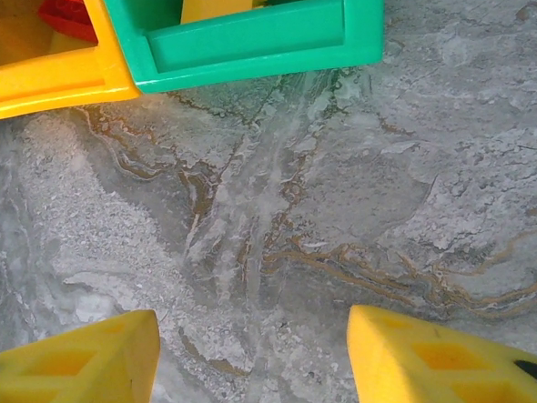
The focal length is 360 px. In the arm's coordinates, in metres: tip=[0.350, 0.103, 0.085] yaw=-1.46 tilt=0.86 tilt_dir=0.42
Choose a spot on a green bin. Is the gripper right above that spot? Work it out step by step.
Green bin: pixel (258, 40)
Spot straight below the gripper: (306, 324)
Offset right in the picture ≈ -0.004 m
Offset up in the picture ≈ 0.120 m
Picture right, in the arm's axes = (cos(yaw), sin(yaw)) = (cos(-1.46), sin(-1.46)) = (0.111, -0.994)
Picture up, in the arm's axes = (-sin(yaw), cos(yaw)) = (0.994, 0.111)
Move = offset right * picture right + offset up * picture up = -0.004 * (0.111, -0.994) + 0.120 * (0.994, 0.111) = (0.119, 0.017) m
Goal = tip + move = (0.350, 0.103) + (0.119, 0.017) = (0.469, 0.120) m
Length of the move = sqrt(0.119^2 + 0.017^2) = 0.120 m
Lined up (within 0.02 m)? 0.120 >= 0.02, so no
